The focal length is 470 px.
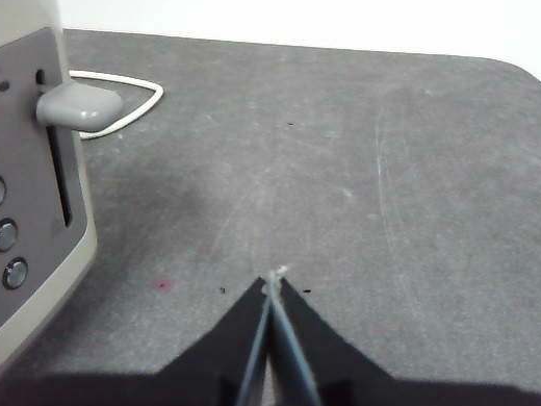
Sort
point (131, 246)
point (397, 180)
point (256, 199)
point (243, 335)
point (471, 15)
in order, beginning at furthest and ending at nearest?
1. point (471, 15)
2. point (397, 180)
3. point (256, 199)
4. point (131, 246)
5. point (243, 335)

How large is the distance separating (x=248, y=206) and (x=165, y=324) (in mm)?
123

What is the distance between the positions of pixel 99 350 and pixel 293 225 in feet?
0.513

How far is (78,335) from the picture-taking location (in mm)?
254

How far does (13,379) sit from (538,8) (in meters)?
0.786

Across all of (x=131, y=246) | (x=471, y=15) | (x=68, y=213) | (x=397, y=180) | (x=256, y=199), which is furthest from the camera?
(x=471, y=15)

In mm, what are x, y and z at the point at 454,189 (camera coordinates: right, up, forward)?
(158, 11, 401)

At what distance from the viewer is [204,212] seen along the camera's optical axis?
350 mm

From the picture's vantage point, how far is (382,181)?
405mm

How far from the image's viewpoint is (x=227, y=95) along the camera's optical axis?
53.5 cm

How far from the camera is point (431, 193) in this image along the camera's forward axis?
1.293 ft

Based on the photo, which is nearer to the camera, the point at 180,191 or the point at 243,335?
the point at 243,335

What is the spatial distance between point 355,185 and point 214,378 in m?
0.348

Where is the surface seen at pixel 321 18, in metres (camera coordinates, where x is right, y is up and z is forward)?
(0.077, 0.277, 0.698)

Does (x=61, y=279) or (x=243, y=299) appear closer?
(x=243, y=299)

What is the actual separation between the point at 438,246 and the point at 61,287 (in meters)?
0.247

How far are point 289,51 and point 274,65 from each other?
68 mm

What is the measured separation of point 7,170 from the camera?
0.184 m

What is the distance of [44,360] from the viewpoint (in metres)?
0.241

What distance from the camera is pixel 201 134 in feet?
1.483

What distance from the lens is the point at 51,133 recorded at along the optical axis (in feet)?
0.667

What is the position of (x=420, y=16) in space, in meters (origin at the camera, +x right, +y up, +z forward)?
(0.225, 0.280, 0.696)

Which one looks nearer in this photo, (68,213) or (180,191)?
(68,213)
